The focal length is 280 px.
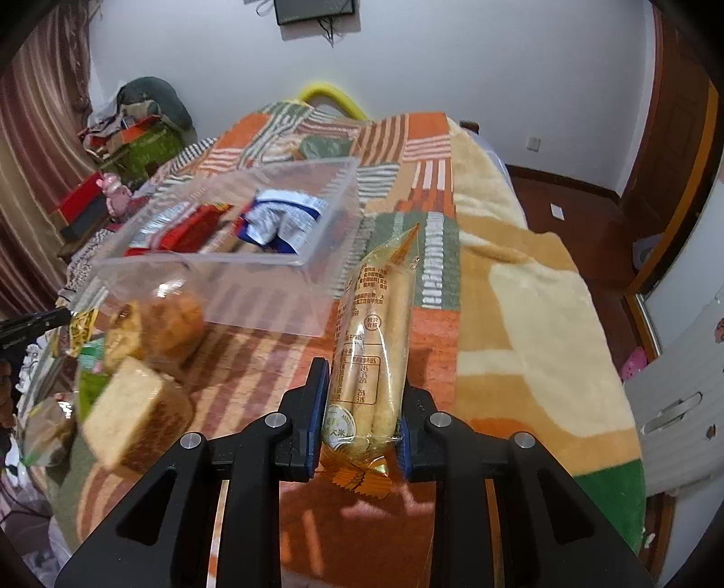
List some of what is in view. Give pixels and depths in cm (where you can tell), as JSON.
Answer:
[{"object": "clear plastic bin", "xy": [253, 289]}, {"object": "wrapped cake slice", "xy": [131, 415], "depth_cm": 11.6}]

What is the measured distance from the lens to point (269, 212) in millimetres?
228

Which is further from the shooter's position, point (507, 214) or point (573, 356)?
point (507, 214)

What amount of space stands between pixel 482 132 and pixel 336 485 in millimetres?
1762

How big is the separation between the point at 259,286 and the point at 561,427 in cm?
20.4

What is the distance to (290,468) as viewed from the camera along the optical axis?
0.063 meters

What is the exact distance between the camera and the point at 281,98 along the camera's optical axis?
1.248 m

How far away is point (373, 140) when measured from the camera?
1.895 feet

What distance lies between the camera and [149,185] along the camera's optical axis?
92.8 cm

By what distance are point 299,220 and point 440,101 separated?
4.917 feet

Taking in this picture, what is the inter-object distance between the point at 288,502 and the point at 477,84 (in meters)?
1.728

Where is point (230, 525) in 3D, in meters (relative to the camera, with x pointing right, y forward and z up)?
(-0.025, 0.039, -0.046)

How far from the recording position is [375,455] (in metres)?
0.080

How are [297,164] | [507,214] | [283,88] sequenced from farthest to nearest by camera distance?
[283,88] > [507,214] > [297,164]

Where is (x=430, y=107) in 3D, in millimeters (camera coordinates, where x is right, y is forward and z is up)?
(423, 1234, 1066)

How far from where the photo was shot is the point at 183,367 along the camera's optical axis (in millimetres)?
178

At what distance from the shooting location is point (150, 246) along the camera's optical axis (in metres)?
0.210

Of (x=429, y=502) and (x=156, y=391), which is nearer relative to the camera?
(x=429, y=502)
